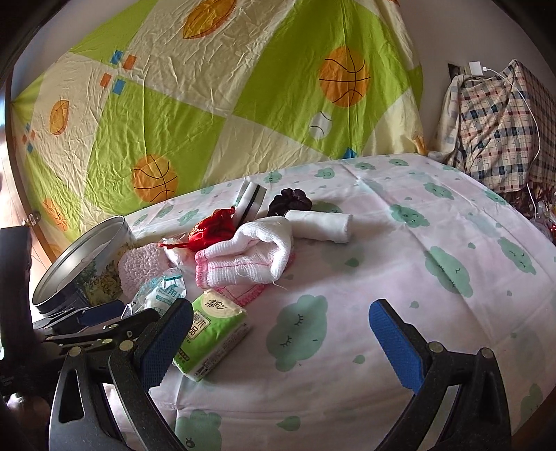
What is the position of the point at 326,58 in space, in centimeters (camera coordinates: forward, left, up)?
(36.1, -10.9, 42.9)

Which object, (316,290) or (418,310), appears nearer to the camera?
(418,310)

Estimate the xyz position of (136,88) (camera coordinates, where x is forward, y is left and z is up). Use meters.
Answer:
(0.338, 0.360, 0.377)

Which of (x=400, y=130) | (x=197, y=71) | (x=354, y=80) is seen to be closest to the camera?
(x=197, y=71)

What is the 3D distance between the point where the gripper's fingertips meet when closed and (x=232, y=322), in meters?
0.05

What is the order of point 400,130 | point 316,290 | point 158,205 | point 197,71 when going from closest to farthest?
point 316,290 → point 197,71 → point 400,130 → point 158,205

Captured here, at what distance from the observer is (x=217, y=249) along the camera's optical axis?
194 millimetres

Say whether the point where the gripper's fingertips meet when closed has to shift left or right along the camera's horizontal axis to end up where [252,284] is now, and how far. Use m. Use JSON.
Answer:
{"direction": "left", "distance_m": 0.026}

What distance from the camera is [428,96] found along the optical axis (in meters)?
0.38

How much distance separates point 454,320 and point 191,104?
1.910 ft

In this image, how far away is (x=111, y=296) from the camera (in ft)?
0.73

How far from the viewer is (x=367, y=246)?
21.8 centimetres

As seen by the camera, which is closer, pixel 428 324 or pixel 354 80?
pixel 428 324

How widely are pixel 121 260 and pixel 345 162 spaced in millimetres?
496

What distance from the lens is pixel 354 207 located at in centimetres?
29.5

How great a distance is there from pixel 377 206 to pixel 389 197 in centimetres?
3.8

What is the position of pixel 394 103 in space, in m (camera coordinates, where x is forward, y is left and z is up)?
(0.400, -0.285, 0.339)

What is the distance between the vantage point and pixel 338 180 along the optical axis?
394 millimetres

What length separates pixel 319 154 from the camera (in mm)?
505

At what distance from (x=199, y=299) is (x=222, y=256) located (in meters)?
0.05

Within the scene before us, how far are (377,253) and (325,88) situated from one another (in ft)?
1.39

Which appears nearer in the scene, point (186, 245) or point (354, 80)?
point (186, 245)

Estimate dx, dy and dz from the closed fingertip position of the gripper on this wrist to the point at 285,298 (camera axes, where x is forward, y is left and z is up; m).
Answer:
(0.056, -0.003, -0.017)

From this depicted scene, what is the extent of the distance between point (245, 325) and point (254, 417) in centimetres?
7.3

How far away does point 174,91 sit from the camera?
36.6cm

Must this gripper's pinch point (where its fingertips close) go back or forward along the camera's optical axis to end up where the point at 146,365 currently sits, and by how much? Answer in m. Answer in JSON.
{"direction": "back", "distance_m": 0.071}

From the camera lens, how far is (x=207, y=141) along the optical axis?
46.1 cm
